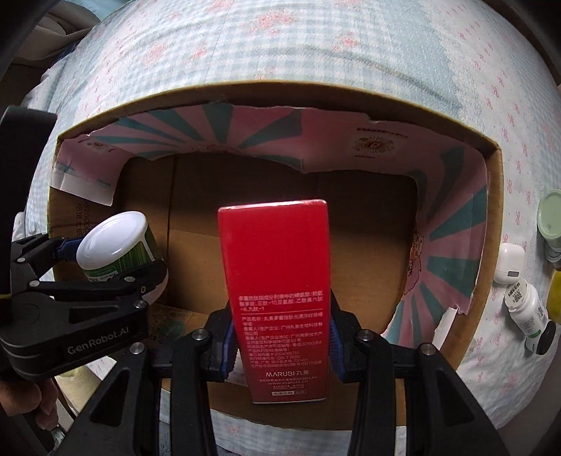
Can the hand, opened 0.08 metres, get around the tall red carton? yes
